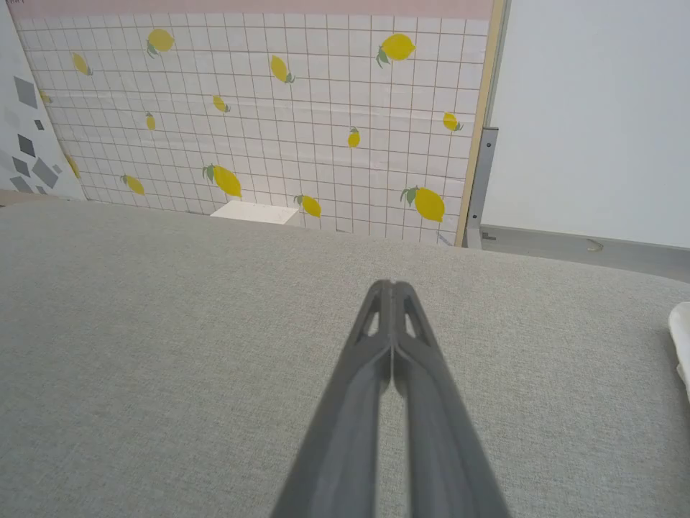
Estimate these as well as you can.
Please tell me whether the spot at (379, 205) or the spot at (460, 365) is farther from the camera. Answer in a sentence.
Between the spot at (379, 205) and the spot at (460, 365), the one lying at greater depth is the spot at (379, 205).

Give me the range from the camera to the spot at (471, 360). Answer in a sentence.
The spot at (471, 360) is at a depth of 27.0 cm.

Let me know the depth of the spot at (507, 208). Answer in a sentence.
Looking through the camera, the spot at (507, 208) is about 102.6 cm away.

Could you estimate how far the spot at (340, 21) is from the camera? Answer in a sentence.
Looking through the camera, the spot at (340, 21) is about 76.0 cm away.

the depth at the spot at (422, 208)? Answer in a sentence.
The depth of the spot at (422, 208) is 92.4 cm.

